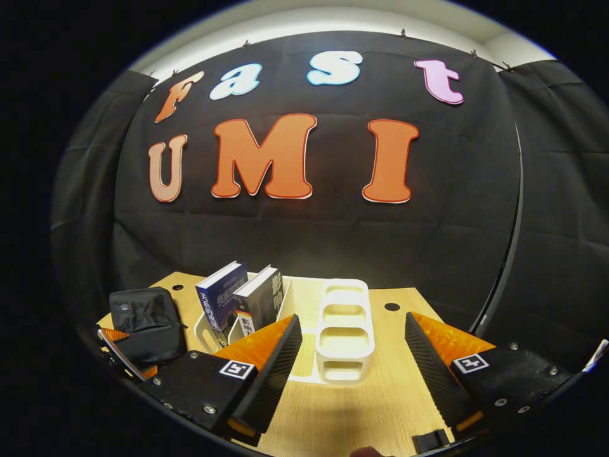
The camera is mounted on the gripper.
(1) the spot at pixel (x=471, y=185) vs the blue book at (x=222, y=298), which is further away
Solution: The more distant is the spot at pixel (x=471, y=185).
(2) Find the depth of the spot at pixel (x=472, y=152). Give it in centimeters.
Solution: It's roughly 47.5 centimeters from the lens.
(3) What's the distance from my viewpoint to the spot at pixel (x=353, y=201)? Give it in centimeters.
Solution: It's roughly 59.0 centimeters from the lens.
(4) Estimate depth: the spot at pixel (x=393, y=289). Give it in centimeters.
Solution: Its depth is about 66.0 centimeters.
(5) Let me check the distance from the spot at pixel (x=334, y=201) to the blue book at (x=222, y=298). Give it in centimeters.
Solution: 42.9 centimeters
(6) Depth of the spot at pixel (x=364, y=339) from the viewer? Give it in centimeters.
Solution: Roughly 27.2 centimeters.
